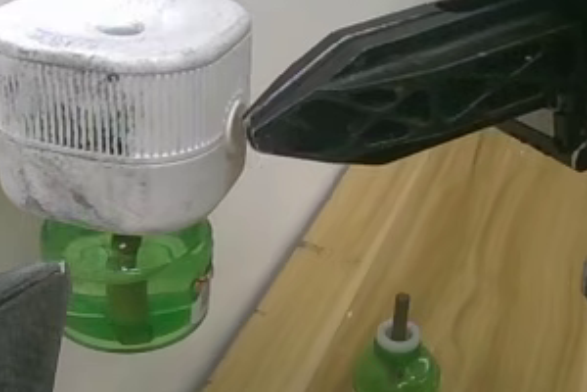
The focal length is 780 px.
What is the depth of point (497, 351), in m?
0.435
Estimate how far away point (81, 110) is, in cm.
15.4
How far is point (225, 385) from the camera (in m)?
0.430
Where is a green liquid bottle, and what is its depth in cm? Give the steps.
Position in the image: (398, 369)
Edges: (357, 363), (437, 363)
Apparent size = 437 - 357 = 80 px
Real size ≈ 4.0 cm
Distance from the camera = focal length * real size / apparent size = 780 * 4.0 / 80 = 39.0 cm
